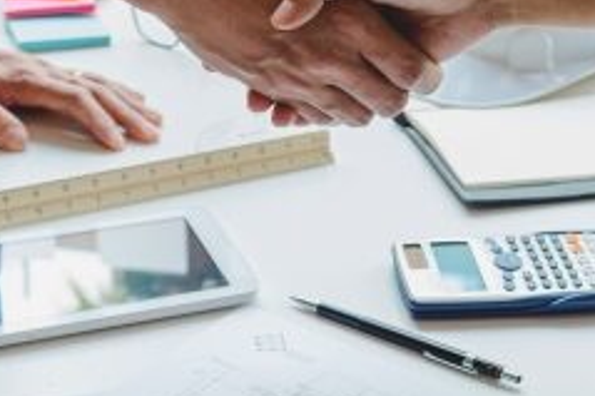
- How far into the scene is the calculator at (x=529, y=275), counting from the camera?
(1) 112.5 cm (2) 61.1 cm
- 1
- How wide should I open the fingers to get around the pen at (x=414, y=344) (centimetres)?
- 0.9 cm
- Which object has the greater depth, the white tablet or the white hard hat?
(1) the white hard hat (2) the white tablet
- 1
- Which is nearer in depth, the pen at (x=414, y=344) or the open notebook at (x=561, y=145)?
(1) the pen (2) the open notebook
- 1
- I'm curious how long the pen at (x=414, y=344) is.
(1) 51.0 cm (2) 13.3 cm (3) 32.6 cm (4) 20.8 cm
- 2
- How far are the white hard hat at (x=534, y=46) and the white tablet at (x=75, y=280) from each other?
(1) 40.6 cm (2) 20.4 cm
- 1
